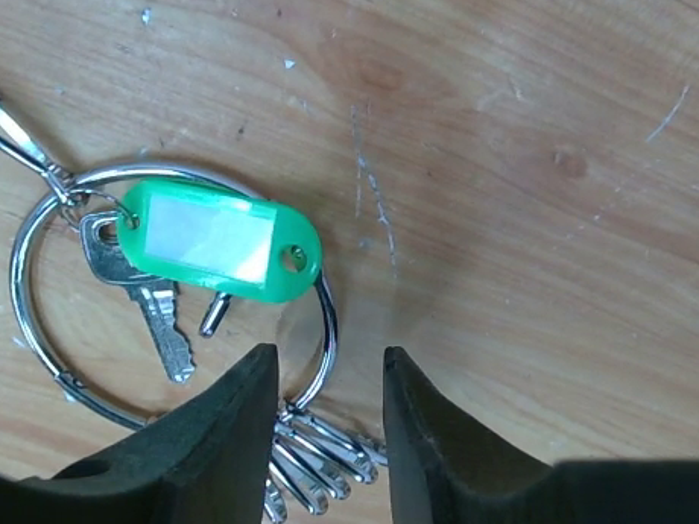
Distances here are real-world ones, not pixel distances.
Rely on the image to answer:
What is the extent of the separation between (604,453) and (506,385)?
0.134 ft

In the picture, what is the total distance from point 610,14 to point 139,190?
10.5 cm

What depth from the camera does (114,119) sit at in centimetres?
13.0

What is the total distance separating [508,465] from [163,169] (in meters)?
0.098

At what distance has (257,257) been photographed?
0.423 ft

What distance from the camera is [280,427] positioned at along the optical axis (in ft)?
0.554

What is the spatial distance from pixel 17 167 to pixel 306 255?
7.0 centimetres

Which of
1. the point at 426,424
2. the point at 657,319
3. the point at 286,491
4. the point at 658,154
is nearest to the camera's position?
the point at 426,424

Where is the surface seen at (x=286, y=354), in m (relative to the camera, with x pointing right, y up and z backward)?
(-0.017, -0.025, -0.159)

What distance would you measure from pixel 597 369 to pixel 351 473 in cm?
7.8

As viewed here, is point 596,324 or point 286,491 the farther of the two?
point 286,491

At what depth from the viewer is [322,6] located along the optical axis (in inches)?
4.64

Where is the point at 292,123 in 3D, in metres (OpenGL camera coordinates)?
(-0.012, 0.030, -0.129)

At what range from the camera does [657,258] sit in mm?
141

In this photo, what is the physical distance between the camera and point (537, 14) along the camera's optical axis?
0.117 metres

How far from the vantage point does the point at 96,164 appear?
0.135 meters

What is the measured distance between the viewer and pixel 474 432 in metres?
0.090

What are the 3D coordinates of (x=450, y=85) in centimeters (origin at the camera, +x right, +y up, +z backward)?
(2.1, 3.7, -12.4)

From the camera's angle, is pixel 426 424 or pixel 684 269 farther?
pixel 684 269

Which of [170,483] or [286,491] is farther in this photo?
[286,491]

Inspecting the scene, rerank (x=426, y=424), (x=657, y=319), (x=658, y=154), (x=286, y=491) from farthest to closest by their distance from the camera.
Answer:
(x=286, y=491), (x=657, y=319), (x=658, y=154), (x=426, y=424)

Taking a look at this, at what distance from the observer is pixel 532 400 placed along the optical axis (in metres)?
0.163

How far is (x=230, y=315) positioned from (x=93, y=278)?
3.6 cm
